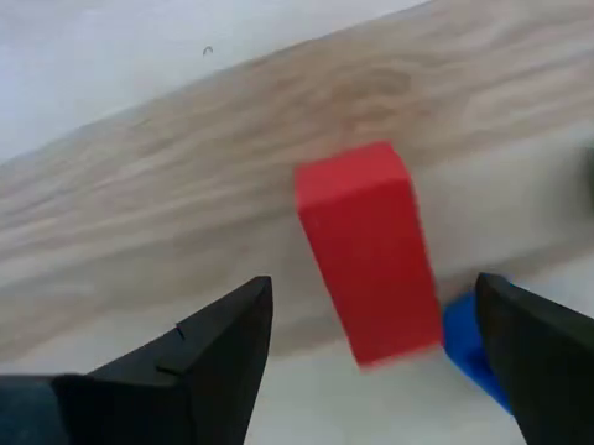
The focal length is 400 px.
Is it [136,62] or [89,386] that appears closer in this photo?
[89,386]

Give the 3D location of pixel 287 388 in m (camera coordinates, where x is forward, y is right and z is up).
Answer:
(0.171, -0.004, -0.071)

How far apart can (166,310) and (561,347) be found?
0.413 feet

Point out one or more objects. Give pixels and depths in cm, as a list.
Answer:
- red block [368, 252]: 10.2 cm

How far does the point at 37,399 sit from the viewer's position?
0.125ft

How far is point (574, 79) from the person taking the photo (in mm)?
110

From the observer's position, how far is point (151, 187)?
127 mm

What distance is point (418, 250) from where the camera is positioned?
10.2 cm

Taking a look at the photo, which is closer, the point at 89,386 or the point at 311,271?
the point at 89,386

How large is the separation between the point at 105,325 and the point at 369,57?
0.426ft

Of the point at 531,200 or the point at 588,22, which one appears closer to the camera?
the point at 588,22

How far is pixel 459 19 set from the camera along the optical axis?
0.103 meters

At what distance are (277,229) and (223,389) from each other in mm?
67

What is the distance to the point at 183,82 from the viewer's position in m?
0.112

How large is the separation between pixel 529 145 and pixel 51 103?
0.458 feet

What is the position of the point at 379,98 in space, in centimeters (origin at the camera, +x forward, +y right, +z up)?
(11.4, 2.4, 3.6)

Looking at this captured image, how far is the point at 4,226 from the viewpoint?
0.435ft

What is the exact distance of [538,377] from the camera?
73 millimetres
